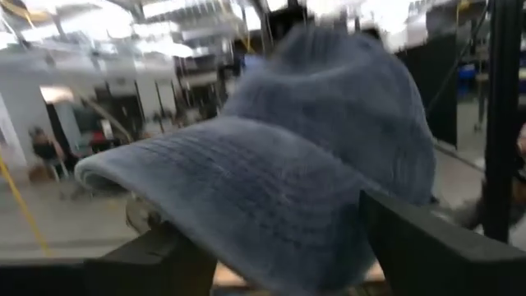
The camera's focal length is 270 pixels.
Q: Need depth of the hat at pixel column 255, row 178 from the camera. Round it. Use a full sentence.
A: The hat at pixel column 255, row 178 has a depth from the camera of 4 in.
Q: I need to center on the hat at pixel column 255, row 178. Shift left or right? Use a full sentence.
A: Measured against the claw, the hat at pixel column 255, row 178 lies left.
Q: wrist view, fingers at the hat at pixel column 255, row 178, up or down? Use a full sentence.
A: To be aimed dead at the hat at pixel column 255, row 178, I should move in my camera view up.
